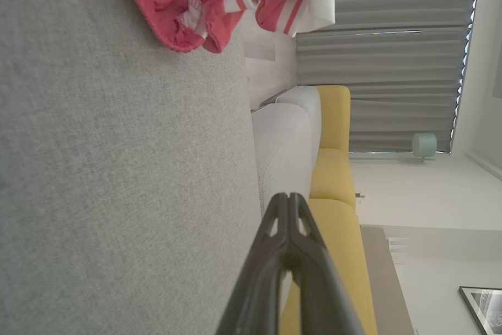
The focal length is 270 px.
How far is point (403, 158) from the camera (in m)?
3.529
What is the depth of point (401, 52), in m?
3.297
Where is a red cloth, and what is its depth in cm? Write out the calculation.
Pixel: (191, 3)
Endpoints: (142, 11), (298, 11)
Span in pixels = 298 − 142 = 156 px
Physical span ≈ 9.9 cm
Distance from the camera = focal length × physical span ÷ span in pixels = 270 × 9.9 ÷ 156 = 17.1 cm
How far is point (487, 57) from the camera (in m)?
3.136
